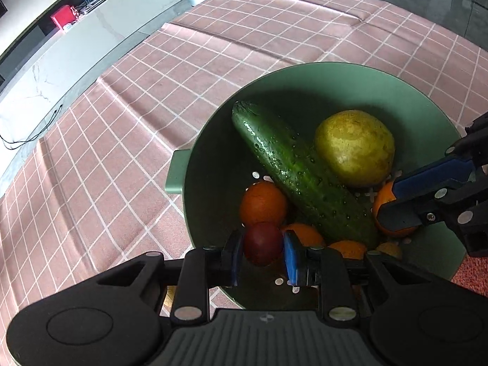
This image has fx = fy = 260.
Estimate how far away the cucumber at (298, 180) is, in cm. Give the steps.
Physical span ≈ 3.6 cm
Edges: (285, 194), (321, 159)
Span in the image = √((321 − 285)² + (194 − 159)²) = 50 px
Depth = focal length × physical span / span in the image = 260 × 3.6 / 50 = 18.7 cm
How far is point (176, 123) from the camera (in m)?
0.303
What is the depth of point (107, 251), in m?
0.236
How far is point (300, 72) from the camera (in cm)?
20.3
